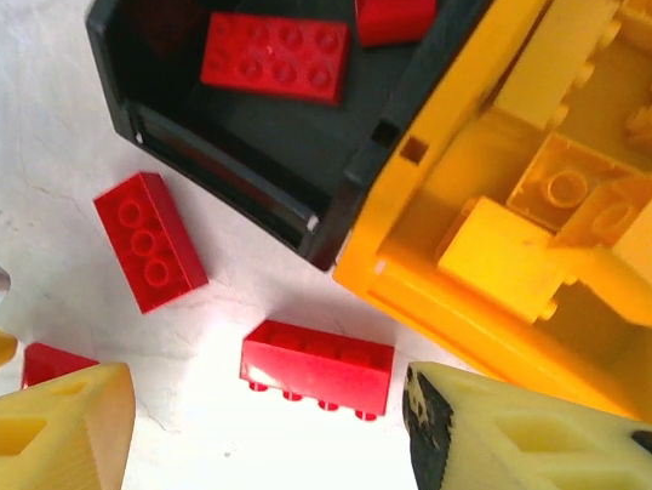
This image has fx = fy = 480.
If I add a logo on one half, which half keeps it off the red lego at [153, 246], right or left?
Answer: right
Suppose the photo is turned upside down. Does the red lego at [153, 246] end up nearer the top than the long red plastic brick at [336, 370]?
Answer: no
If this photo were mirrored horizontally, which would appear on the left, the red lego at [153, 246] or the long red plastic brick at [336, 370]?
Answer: the long red plastic brick
